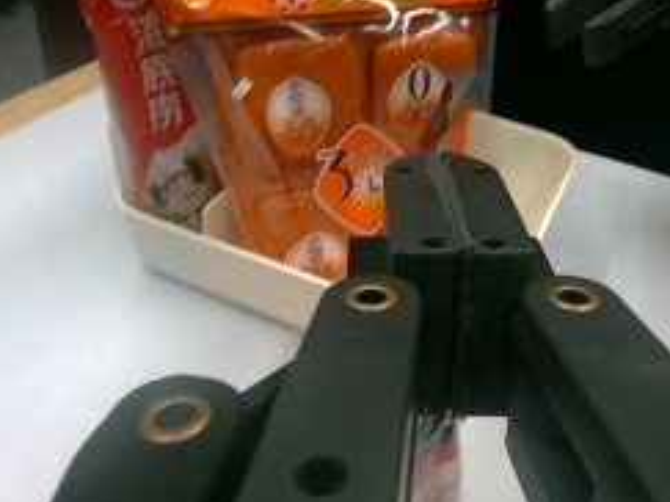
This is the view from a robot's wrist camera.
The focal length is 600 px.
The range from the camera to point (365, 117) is 30.7 centimeters.
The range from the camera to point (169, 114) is 31.2 centimeters.
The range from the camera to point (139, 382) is 30.6 centimeters.
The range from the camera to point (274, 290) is 31.2 centimeters.
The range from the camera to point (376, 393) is 6.1 centimeters.
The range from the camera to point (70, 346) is 32.2 centimeters.
